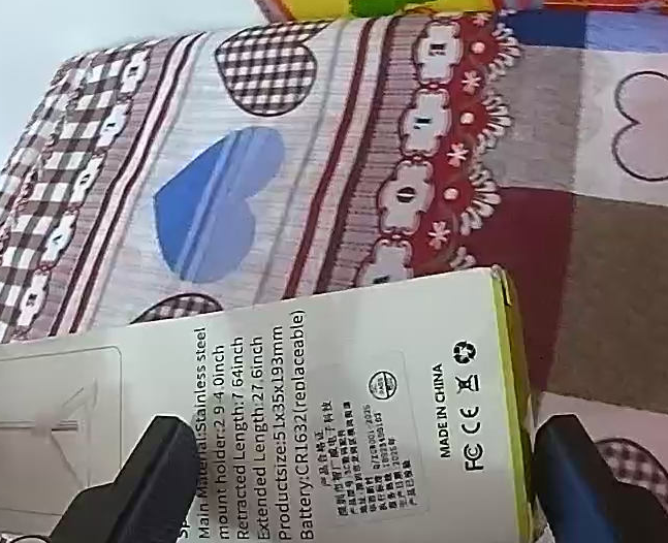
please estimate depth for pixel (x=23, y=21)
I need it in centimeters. Its depth is about 41.9 centimeters.
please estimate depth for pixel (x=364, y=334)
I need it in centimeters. Its depth is about 12.0 centimeters.
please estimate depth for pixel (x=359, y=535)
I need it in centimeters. Its depth is about 11.0 centimeters.
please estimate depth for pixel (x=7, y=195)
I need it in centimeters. Its depth is about 39.1 centimeters.
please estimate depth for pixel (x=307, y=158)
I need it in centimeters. Its depth is about 29.8 centimeters.
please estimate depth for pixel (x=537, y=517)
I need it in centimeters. Its depth is about 10.4 centimeters.
